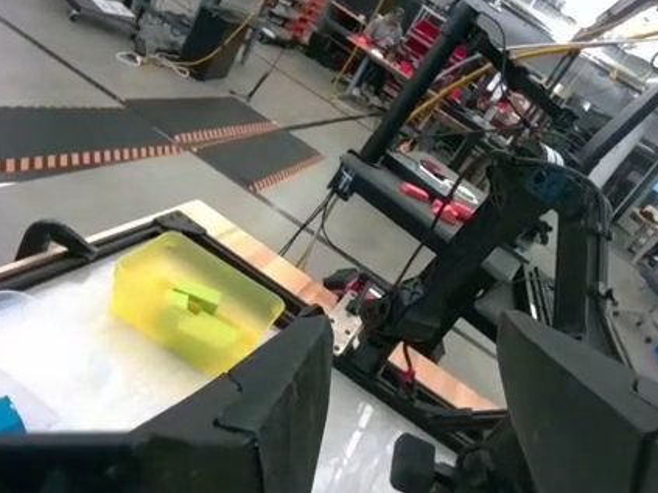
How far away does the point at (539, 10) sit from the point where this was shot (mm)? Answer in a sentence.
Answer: In this image, the depth of the point at (539, 10) is roughly 4439 mm.
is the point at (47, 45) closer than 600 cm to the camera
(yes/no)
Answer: Yes.
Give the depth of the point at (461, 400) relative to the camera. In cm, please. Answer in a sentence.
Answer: Looking through the camera, the point at (461, 400) is about 78.1 cm away.
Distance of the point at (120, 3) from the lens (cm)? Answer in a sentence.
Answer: Looking through the camera, the point at (120, 3) is about 402.8 cm away.
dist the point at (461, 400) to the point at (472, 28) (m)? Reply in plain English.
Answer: Straight-line distance, the point at (461, 400) to the point at (472, 28): 0.719 m.
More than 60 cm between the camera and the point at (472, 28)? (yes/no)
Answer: Yes.
